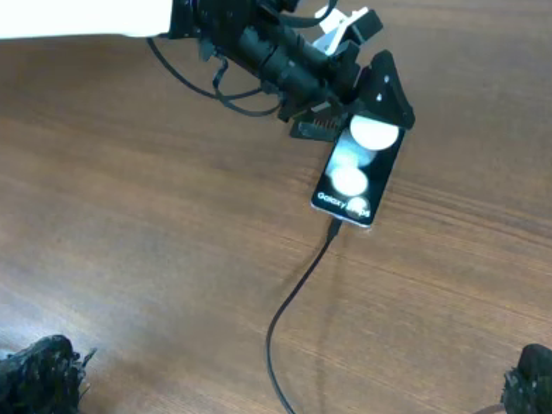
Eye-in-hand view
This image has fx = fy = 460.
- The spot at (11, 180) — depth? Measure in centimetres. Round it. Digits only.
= 69
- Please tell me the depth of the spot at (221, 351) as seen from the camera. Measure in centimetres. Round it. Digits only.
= 48
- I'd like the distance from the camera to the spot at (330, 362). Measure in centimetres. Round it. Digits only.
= 44
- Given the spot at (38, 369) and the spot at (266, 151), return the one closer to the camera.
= spot at (38, 369)
